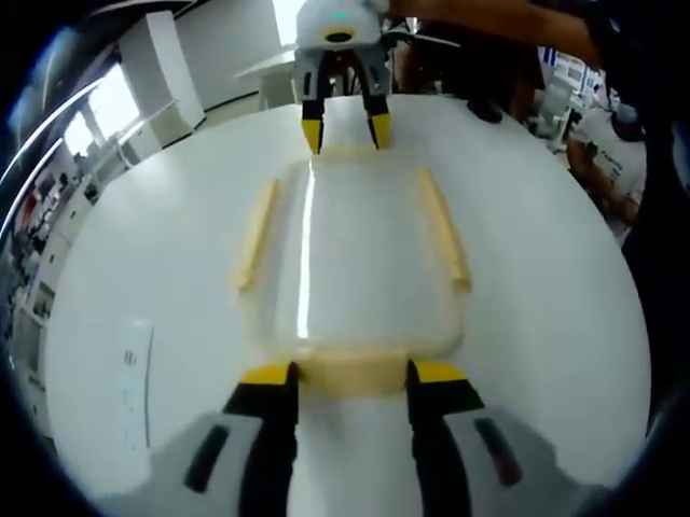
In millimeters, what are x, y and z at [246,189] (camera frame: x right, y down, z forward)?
(-116, -78, 230)

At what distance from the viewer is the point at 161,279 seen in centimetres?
17.2

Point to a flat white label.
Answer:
(134, 377)

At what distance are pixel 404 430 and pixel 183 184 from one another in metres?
0.39

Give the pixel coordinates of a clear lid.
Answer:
(361, 242)

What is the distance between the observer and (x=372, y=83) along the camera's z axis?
18.5cm

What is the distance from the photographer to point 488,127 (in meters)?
0.29

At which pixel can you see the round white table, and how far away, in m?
(539, 280), 0.140 m

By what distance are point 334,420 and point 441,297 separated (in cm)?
10.5

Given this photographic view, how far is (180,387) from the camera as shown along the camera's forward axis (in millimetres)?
116

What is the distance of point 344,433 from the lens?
0.336ft

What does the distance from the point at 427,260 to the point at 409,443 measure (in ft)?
0.42

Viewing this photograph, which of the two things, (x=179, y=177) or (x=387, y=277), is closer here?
(x=387, y=277)

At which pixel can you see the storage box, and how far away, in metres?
(356,264), 0.165 metres

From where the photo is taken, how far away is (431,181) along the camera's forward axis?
0.667 feet

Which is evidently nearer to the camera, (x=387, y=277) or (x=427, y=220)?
(x=387, y=277)

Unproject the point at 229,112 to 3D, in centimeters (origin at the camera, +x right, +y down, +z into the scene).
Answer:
(-206.0, -250.6, 291.8)

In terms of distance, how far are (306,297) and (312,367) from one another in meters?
0.05

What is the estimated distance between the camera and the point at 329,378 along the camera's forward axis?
0.376ft

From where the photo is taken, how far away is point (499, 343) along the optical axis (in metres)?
0.12

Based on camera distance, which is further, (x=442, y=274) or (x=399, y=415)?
(x=442, y=274)
